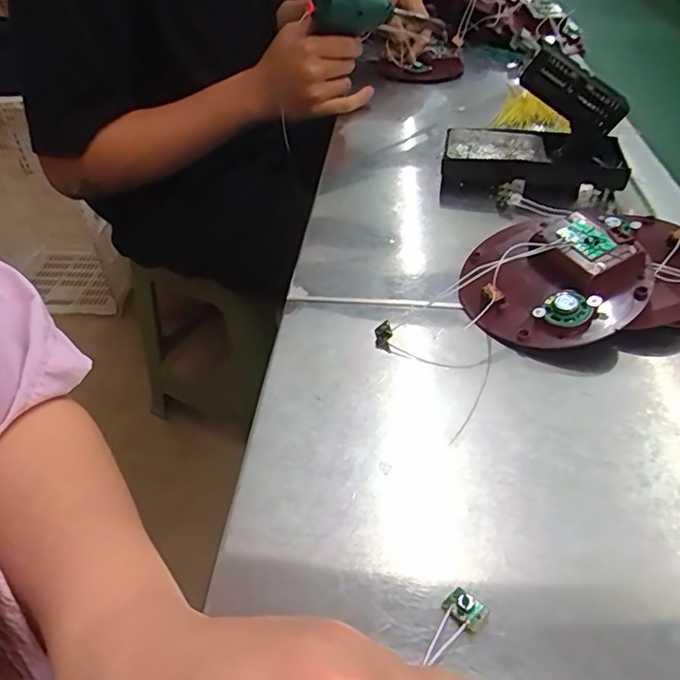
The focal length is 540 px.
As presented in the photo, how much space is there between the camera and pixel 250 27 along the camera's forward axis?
746mm

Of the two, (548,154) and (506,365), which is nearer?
(506,365)

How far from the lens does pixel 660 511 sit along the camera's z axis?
269 mm

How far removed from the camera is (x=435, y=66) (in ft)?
2.426

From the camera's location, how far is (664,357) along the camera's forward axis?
34.6 centimetres

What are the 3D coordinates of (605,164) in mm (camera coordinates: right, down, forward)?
(231, -152, 473)

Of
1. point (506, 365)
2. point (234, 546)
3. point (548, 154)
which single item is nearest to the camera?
point (234, 546)

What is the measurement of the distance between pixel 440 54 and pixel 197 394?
78.0 cm

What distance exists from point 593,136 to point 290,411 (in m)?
0.393

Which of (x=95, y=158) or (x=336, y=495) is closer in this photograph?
(x=336, y=495)

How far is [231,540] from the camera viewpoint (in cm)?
26.7

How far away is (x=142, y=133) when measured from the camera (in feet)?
2.175

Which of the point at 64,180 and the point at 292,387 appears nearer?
the point at 292,387

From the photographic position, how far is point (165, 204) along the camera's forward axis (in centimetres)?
75.9

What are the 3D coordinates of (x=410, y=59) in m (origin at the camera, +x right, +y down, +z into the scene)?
(0.097, -0.387, 0.751)

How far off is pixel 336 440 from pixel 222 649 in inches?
6.43

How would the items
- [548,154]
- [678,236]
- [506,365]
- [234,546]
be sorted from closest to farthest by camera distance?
[234,546] → [506,365] → [678,236] → [548,154]

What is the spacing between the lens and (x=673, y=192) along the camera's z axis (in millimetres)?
503

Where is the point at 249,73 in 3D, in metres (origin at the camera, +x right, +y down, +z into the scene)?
(-0.105, -0.311, 0.635)

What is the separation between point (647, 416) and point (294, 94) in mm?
508

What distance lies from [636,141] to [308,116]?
35.8 cm

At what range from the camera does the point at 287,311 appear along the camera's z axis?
0.393 metres

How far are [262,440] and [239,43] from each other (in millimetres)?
609
